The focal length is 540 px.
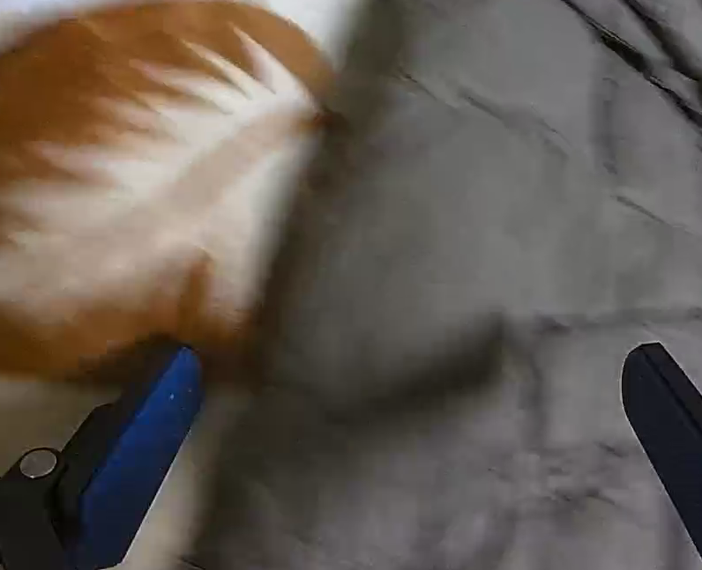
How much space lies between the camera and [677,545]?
165 mm

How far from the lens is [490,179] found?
0.15 m

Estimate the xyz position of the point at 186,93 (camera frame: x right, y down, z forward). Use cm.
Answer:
(-4.5, -5.0, 13.5)

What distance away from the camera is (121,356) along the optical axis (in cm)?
11.3

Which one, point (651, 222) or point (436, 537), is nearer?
point (436, 537)

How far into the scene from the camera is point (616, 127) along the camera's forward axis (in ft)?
0.67

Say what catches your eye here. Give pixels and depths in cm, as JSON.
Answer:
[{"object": "garment", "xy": [506, 181], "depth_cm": 15.1}]

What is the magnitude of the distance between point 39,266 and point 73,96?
43 mm

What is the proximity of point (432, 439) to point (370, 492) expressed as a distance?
20 mm

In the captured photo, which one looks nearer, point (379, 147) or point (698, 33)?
point (379, 147)

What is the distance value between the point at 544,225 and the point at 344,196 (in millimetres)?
66

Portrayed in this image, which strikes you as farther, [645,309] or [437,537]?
[645,309]

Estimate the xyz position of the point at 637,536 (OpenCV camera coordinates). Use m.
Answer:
(0.096, 0.094, 0.159)

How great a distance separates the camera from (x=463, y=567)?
12.1cm

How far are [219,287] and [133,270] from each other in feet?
0.07

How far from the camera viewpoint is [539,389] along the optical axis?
0.14 metres

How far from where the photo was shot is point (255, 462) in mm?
114

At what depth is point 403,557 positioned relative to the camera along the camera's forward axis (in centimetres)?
11.5
